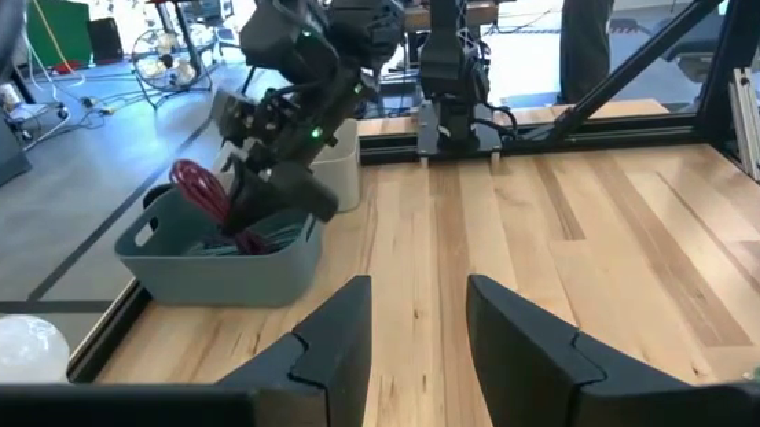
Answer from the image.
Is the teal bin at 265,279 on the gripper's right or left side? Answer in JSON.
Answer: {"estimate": "left"}
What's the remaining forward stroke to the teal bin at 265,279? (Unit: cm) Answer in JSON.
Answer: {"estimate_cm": 30.1}
